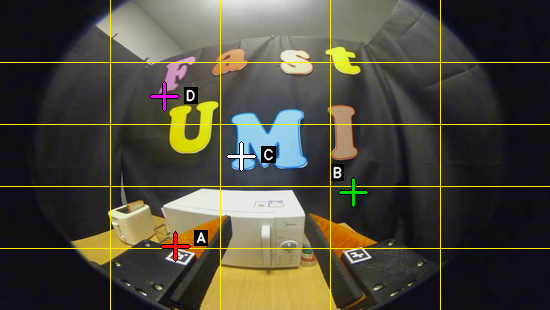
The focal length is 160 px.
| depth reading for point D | 78 cm |
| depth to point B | 70 cm |
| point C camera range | 73 cm |
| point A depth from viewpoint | 8 cm |
